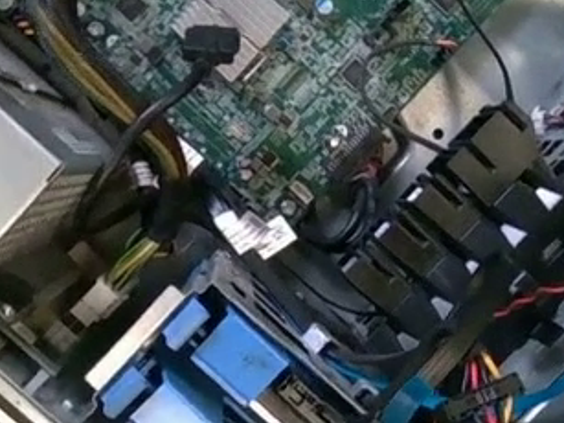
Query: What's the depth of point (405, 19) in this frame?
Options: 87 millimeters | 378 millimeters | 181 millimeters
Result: 378 millimeters
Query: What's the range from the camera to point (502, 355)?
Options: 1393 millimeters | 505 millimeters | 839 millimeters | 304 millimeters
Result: 304 millimeters
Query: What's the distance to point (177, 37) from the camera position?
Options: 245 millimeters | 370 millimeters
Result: 370 millimeters
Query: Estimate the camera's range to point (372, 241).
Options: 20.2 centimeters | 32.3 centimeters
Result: 32.3 centimeters
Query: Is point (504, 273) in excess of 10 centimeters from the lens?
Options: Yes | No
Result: Yes
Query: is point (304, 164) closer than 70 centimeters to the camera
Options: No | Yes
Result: Yes
